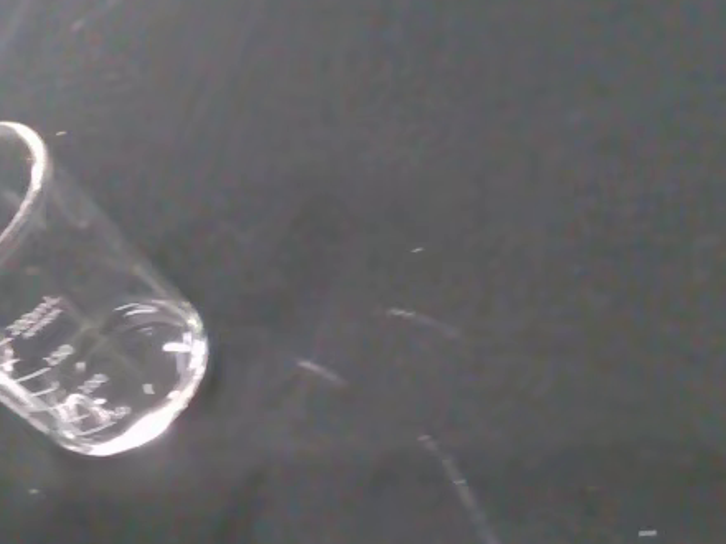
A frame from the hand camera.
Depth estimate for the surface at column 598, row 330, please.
about 29.5 centimeters

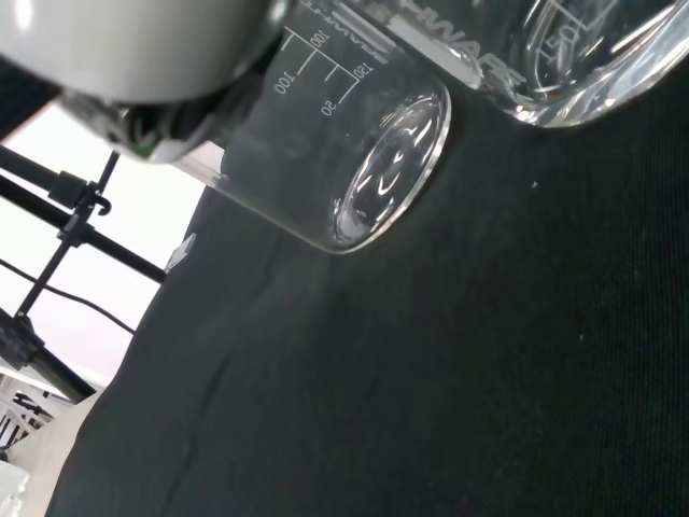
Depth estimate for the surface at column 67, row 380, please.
about 58.4 centimeters

